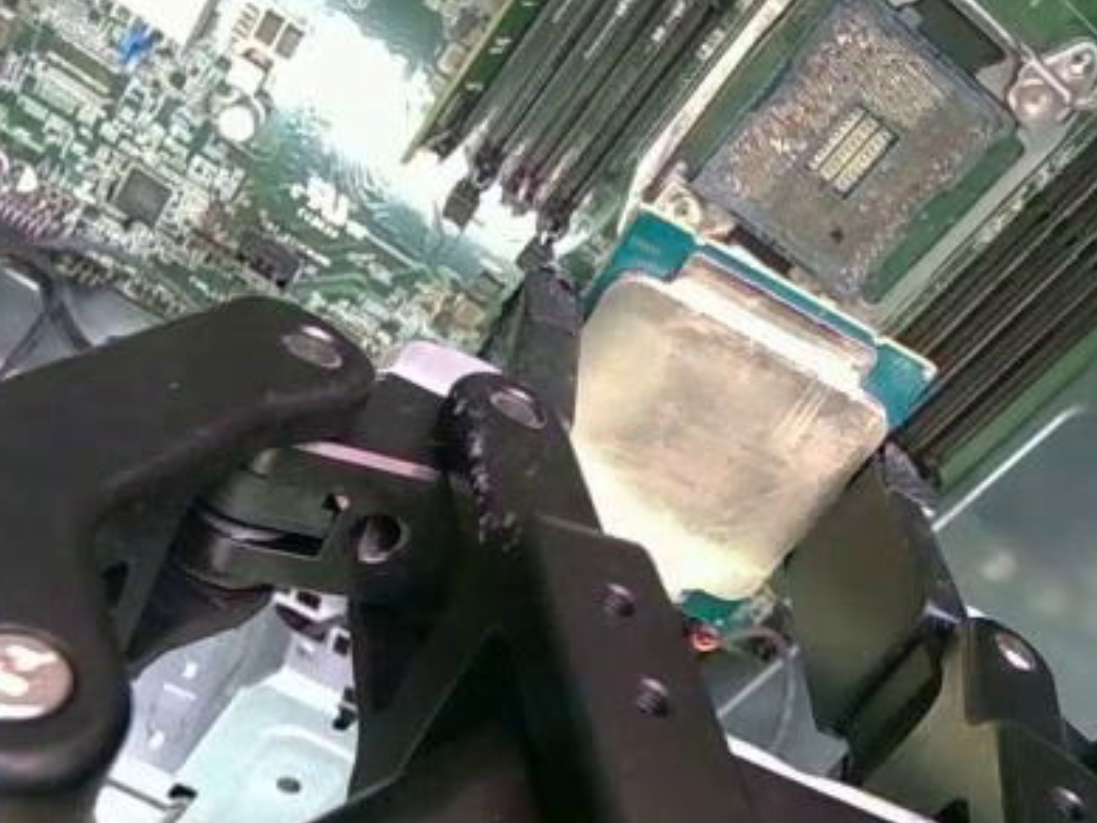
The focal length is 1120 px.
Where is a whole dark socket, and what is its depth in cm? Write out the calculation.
Position in the image: (861, 128)
Endpoints: (771, 243), (937, 51)
Size in the image = sqrt((937 - 771)^2 + (243 - 51)^2) = 254 px
Physical size ≈ 5.7 cm
Distance from the camera = focal length * physical size / size in the image = 1120 * 5.7 / 254 = 25.1 cm
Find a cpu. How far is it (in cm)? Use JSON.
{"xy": [709, 427], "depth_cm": 14.6}
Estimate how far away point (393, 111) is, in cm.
26.2
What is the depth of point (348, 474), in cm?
10.1
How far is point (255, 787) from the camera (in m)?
0.278
